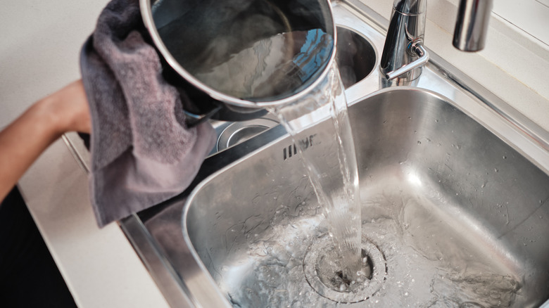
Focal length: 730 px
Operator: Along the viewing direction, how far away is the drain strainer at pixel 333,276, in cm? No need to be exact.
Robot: 99 centimetres
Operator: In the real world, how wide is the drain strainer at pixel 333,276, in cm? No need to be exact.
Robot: 11 centimetres
